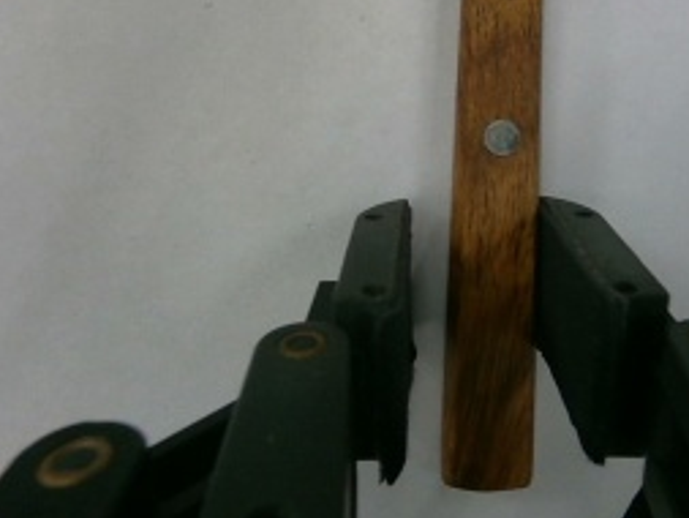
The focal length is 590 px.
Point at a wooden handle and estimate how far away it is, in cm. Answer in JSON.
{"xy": [497, 219], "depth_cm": 8.9}
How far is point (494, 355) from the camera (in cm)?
8.9
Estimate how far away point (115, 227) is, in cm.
11.0
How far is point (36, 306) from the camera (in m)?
0.110
